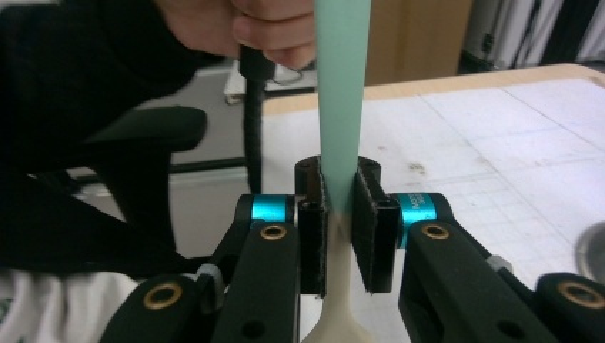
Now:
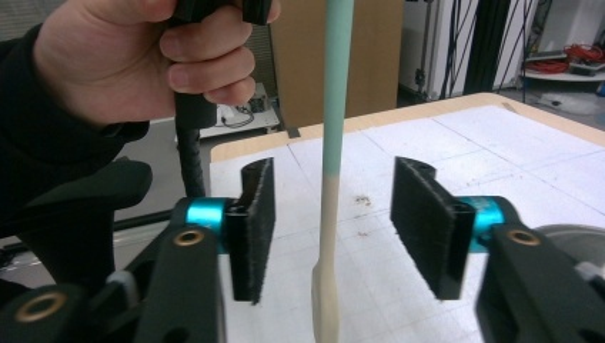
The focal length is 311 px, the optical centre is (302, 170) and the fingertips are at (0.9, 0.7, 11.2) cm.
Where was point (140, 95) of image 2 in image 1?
[213, 32]
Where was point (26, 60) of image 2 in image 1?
out of view
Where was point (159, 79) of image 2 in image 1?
[228, 21]
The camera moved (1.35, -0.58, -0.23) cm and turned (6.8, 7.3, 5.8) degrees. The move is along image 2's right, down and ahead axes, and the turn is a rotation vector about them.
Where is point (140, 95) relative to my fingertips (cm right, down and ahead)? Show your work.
In image 1: (213, 32)
Lens distortion: small
Corrected for the turn = (213, 32) rotated by (-6.8, -7.3, -5.8) degrees = (161, 80)
Disparity in x = 161 - 140 = 21 px
Pixels from centre = 161 - 302 = -141 px
Depth = (focal length · move right - pixels from centre · move ahead) / disparity = (311 · 1.35 - (-141) · (-0.23)) / 21 = (419.85 - 32.43) / 21 = 387.42 / 21 = 18.4 cm
Right of the camera = (x - centre x) · depth / focal length = (140 - 302) · 18.4 / 311 = -9.6 cm
Down from the camera = (y - centre y) · depth / focal length = (95 - 170) · 18.4 / 311 = -4.4 cm
From the fingertips = (right, down, depth) - fingertips = (-9.6, -4.4, 18.4) - (0.9, 0.7, 11.2) = (-10.5, -5.1, 7.2) cm
Is that point where the fingertips would close? no
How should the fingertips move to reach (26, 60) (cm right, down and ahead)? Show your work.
In image 1: out of view, so can't triangulate
Depth by eye ≈ 15.3 cm
Right of the camera ≈ -13.7 cm
Down from the camera ≈ -5.5 cm
From the fingertips = (right, down, depth) - fingertips = (-13.7, -5.5, 15.3) - (0.9, 0.7, 11.2) = (-14.6, -6.2, 4.1) cm
Is that point where the fingertips would close? no
